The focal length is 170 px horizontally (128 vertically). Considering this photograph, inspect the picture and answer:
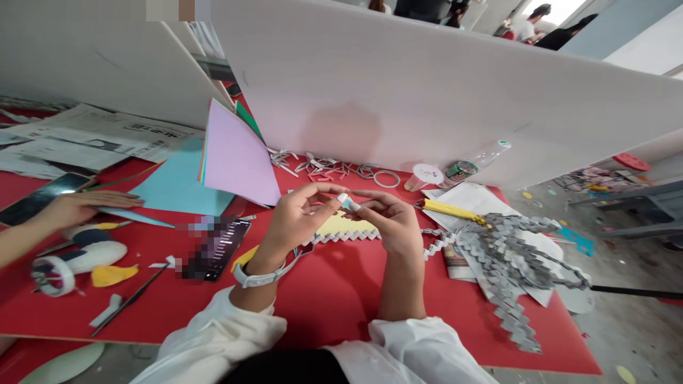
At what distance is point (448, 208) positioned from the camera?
1.584ft

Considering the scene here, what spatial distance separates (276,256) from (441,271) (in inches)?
16.45

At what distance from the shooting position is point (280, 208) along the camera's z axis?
18.8cm

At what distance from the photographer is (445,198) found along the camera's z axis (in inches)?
20.87

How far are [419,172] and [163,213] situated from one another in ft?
2.069

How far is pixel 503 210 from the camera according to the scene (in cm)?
55.3

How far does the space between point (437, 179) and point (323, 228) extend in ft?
1.174

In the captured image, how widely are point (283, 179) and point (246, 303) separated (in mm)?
372

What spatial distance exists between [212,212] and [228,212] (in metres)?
0.034

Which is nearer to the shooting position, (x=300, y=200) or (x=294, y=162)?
(x=300, y=200)

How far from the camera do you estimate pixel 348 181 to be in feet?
1.726

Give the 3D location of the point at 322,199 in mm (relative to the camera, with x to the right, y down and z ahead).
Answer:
(-32, 11, 238)

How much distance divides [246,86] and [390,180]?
0.479 metres

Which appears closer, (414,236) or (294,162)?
(414,236)

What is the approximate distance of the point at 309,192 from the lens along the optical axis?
0.647ft

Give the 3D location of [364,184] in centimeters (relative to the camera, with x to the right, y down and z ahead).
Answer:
(6.2, -3.9, 53.5)

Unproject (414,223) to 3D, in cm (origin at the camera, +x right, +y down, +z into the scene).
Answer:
(8.8, 5.1, 21.2)

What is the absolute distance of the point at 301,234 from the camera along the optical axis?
18.8 cm

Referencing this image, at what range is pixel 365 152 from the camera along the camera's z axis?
51.6 cm

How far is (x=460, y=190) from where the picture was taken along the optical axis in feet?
1.822
